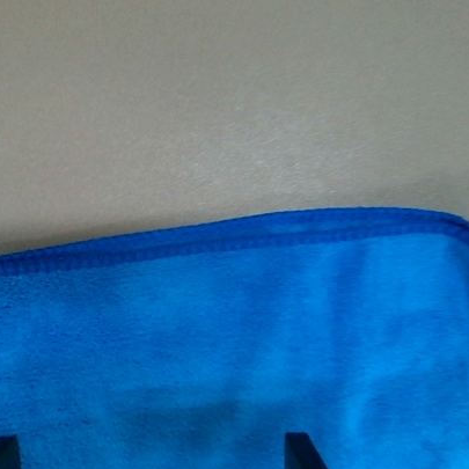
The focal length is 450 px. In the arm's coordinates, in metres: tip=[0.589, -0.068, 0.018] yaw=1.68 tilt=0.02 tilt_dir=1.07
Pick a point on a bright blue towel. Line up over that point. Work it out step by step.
Bright blue towel: pixel (149, 361)
Going straight down, the gripper lands at: (153, 430)
Gap right in the picture ≈ -0.001 m
Gap up in the picture ≈ 0.027 m
Picture right, in the arm's axes = (cos(yaw), sin(yaw)) = (cos(1.68), sin(1.68)) = (-0.109, 0.994)
Picture up, in the arm's axes = (-sin(yaw), cos(yaw)) = (-0.994, -0.109)
Move = gap right · picture right + gap up · picture up = -0.001 · (-0.109, 0.994) + 0.027 · (-0.994, -0.109) = (-0.027, -0.004) m
Target = tip + move = (0.589, -0.068) + (-0.027, -0.004) = (0.562, -0.072) m
Distance to move = √((-0.027)² + (-0.004)²) = 0.027 m
Lined up before moving (within 0.02 m)? 0.027 ≥ 0.02, so no
